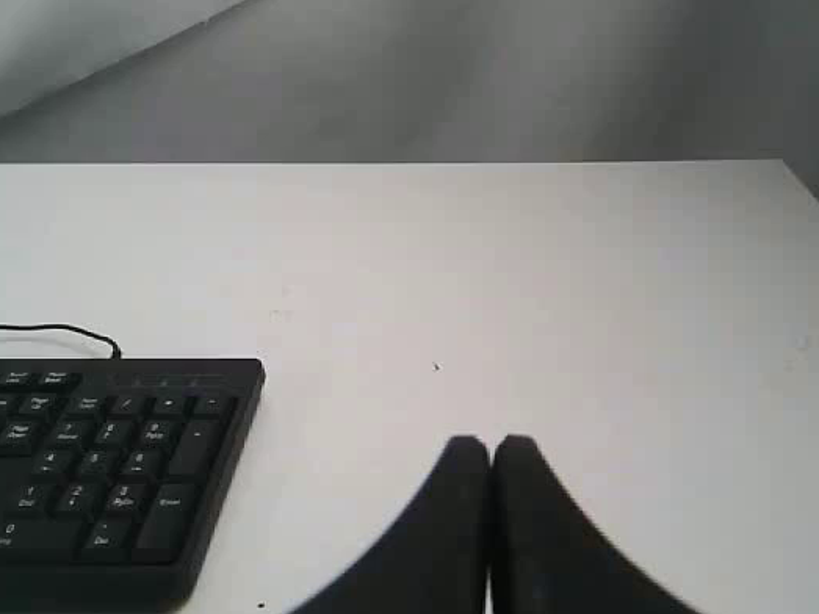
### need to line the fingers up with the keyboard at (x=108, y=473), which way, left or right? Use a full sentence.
Measured against the claw, the keyboard at (x=108, y=473) lies left.

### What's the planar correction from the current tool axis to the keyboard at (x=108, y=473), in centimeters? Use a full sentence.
The in-plane displacement from the gripper axis to the keyboard at (x=108, y=473) amounts to 15.7 centimeters to the left and 10.4 centimeters down.

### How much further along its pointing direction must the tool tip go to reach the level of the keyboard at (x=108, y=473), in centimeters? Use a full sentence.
The forward distance from the fingertips along the gripper's axis to the keyboard at (x=108, y=473) is 18.6 centimeters.

